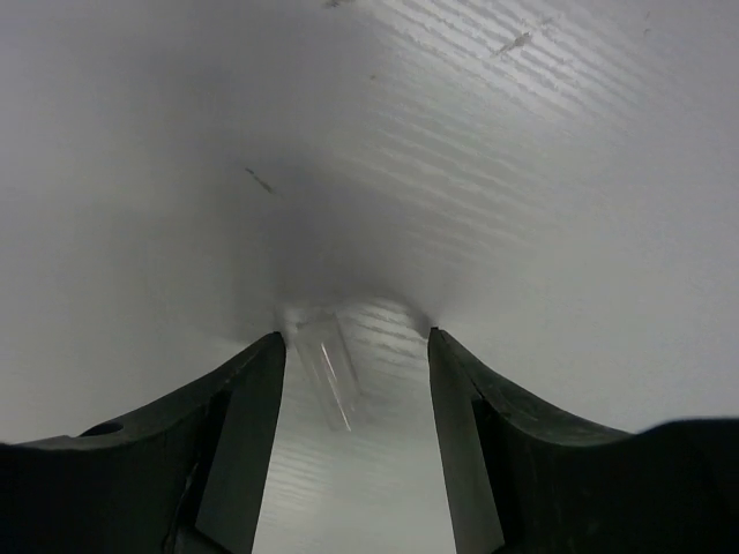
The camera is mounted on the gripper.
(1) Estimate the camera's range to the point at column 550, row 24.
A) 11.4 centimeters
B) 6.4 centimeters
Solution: A)
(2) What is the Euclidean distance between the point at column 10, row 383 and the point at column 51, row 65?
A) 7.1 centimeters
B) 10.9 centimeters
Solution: B)
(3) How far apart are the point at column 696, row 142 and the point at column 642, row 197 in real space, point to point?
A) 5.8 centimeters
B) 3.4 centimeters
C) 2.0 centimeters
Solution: C)
